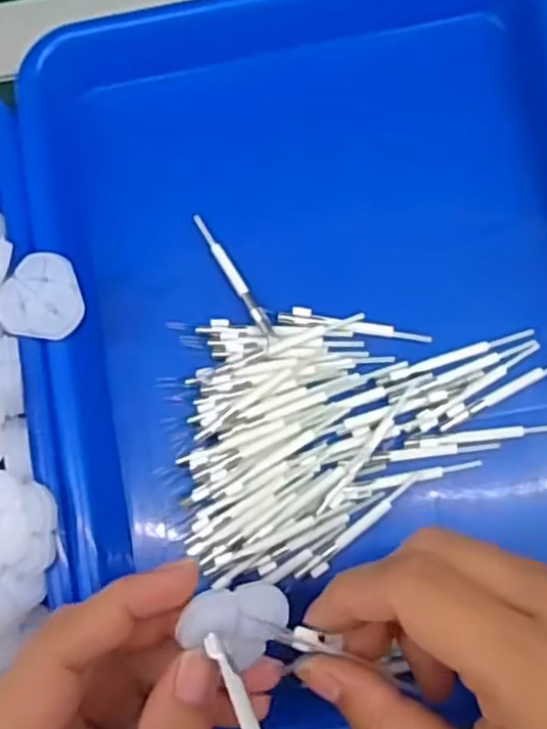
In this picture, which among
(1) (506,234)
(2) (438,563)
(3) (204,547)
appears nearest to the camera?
(2) (438,563)

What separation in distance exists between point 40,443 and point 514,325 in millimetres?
218

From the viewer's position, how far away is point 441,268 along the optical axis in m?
0.364

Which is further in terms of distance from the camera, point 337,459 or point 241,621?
point 337,459

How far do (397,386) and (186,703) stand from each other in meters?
0.165

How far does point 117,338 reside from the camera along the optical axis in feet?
1.149

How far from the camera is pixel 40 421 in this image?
322 millimetres

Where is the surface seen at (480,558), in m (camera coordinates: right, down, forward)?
(0.065, 0.061, 0.227)

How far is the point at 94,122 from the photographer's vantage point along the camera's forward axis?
1.213 ft

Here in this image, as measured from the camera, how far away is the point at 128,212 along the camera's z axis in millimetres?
369

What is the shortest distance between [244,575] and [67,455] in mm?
92

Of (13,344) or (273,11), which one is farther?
(273,11)

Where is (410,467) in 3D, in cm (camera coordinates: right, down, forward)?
(6.0, 4.5, 32.4)

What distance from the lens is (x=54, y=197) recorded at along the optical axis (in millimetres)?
354

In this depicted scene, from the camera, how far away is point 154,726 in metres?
0.223

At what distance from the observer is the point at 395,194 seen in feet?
1.238

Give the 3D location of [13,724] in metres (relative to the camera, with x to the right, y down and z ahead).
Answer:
(-0.077, 0.106, 0.213)

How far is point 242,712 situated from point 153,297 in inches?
8.00

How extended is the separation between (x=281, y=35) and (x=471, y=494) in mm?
236

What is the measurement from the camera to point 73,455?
31.7 centimetres

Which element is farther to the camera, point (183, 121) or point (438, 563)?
point (183, 121)

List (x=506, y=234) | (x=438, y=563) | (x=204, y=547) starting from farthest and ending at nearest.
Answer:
(x=506, y=234) → (x=204, y=547) → (x=438, y=563)
